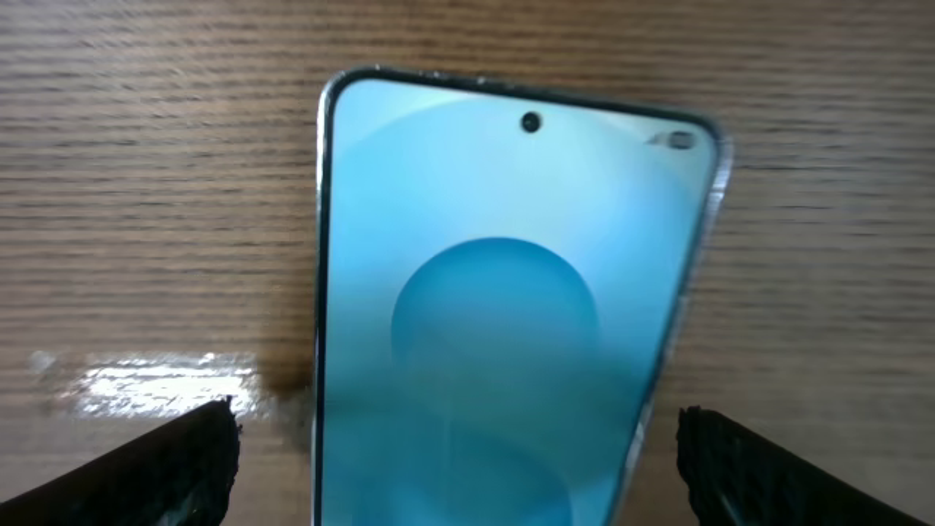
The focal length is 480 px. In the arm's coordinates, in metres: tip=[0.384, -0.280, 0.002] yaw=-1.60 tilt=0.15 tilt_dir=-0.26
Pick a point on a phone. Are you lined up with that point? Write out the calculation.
Phone: pixel (517, 199)
Where the gripper would land: (463, 420)
Offset right in the picture ≈ 0.010 m
Offset up in the picture ≈ 0.046 m
Picture right, in the arm's axes = (cos(yaw), sin(yaw)) = (cos(-1.60), sin(-1.60)) = (-0.029, -1.000)
Picture up, in the arm's axes = (-sin(yaw), cos(yaw)) = (1.000, -0.029)
Move = offset right × picture right + offset up × picture up = 0.010 × (-0.029, -1.000) + 0.046 × (1.000, -0.029) = (0.046, -0.011) m
Target = tip + move = (0.384, -0.280) + (0.046, -0.011) = (0.430, -0.291) m
Distance to move = √(0.046² + (-0.011)²) = 0.047 m
Lined up (within 0.02 m)? 0.047 ≥ 0.02, so no
